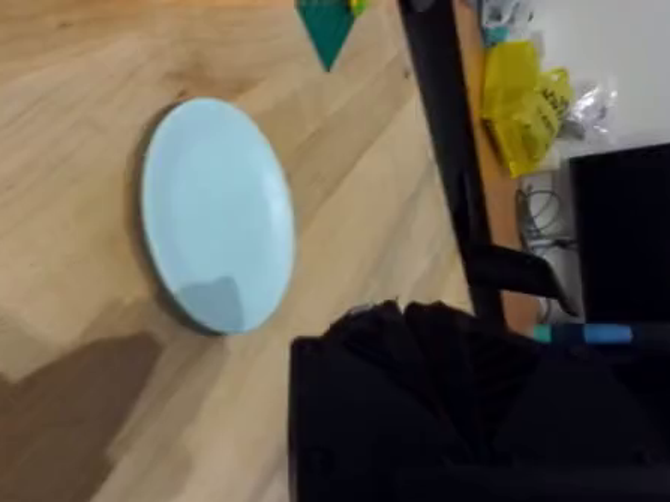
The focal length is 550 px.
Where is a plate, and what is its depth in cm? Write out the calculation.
Location: (219, 212)
Opposite edges: (214, 99), (214, 334)
Span in pixels = 334 - 99 = 235 px
Actual span ≈ 11.4 cm
Distance from the camera = focal length · actual span / span in pixels = 550 · 11.4 / 235 = 26.7 cm
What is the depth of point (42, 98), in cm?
19.5
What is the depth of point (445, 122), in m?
1.625
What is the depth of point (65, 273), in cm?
19.7
